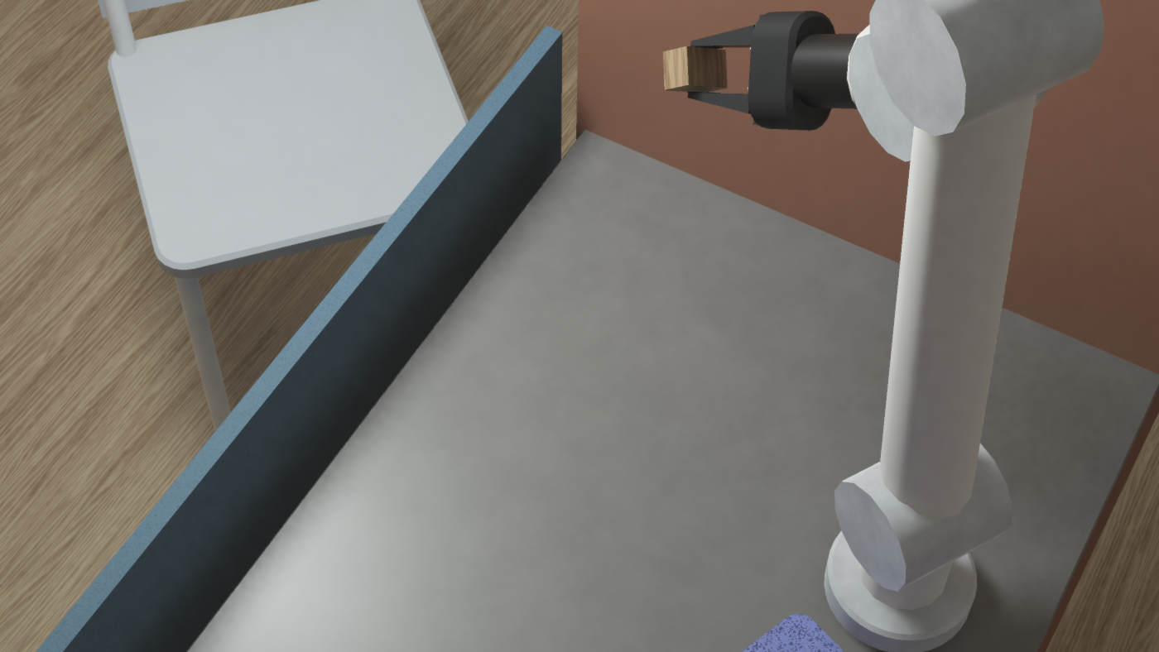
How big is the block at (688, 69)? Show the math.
Physical span ≈ 5.7 cm
Opposite edges: (664, 69), (726, 69)
Span in the image = 726 - 664 = 62 px
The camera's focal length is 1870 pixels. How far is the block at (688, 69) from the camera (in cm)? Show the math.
Depth = focal length · physical span / span in the image = 1870 · 5.7 / 62 = 171.9 cm
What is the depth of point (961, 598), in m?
1.731
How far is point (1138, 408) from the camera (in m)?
1.903
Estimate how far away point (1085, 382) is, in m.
1.921
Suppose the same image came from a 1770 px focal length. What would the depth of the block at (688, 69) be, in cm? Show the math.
Depth = focal length · physical span / span in the image = 1770 · 5.7 / 62 = 162.7 cm
